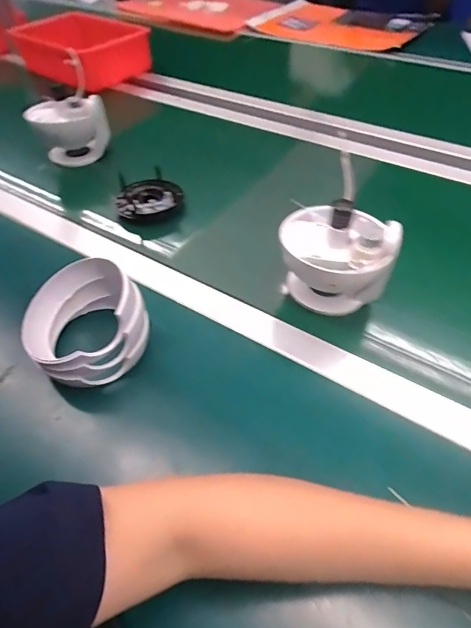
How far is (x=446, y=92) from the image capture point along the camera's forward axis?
932mm

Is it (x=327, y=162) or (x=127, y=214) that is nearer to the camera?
(x=127, y=214)

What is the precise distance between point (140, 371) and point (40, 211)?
0.573m

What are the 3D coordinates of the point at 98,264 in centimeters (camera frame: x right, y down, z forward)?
(-14.5, -5.2, 41.6)

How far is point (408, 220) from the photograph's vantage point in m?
0.739

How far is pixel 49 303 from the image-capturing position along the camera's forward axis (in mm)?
420

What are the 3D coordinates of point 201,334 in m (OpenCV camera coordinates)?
(-0.037, 0.022, 0.425)

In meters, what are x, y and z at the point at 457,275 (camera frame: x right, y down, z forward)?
(0.436, -0.076, 0.776)

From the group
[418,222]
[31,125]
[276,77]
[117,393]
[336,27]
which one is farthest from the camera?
[276,77]

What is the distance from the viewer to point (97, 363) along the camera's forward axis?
37.0 centimetres

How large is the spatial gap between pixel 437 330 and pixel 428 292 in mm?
86

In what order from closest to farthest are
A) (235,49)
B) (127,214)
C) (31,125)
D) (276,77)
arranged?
(127,214) < (31,125) < (235,49) < (276,77)

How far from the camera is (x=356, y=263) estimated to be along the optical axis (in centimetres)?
40.0

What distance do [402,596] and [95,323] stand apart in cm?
38.9

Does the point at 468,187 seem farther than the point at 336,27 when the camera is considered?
No

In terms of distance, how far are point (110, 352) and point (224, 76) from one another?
1144 millimetres

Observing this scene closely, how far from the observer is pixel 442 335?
2.714 ft

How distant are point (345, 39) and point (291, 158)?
1.050 m

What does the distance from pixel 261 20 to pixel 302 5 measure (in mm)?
156

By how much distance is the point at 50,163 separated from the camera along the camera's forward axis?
0.694m

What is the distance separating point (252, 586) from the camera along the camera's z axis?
1.005ft

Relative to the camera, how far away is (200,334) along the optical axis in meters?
0.425
